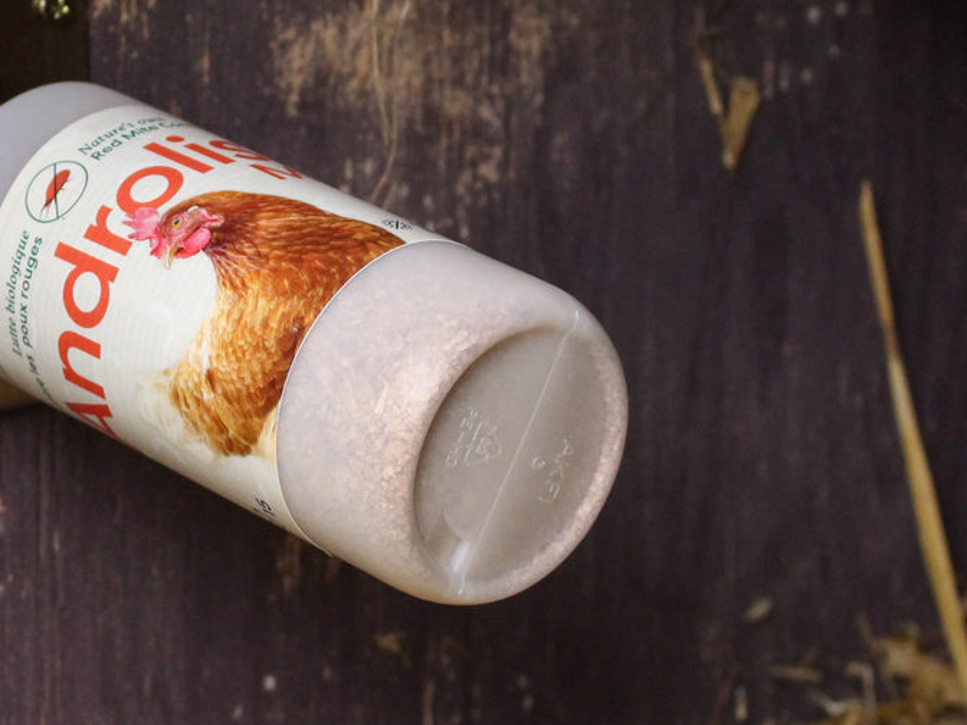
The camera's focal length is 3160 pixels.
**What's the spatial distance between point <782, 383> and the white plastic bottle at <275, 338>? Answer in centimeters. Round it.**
It comes to 35 centimeters.

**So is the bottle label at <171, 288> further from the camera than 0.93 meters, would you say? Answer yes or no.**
No.

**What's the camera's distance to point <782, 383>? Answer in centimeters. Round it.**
Its depth is about 101 centimeters.

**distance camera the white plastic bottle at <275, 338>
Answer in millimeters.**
Looks like 706 millimeters.

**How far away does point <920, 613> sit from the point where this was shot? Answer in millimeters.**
Roughly 1070 millimeters from the viewpoint.

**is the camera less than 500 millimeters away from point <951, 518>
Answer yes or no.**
No.

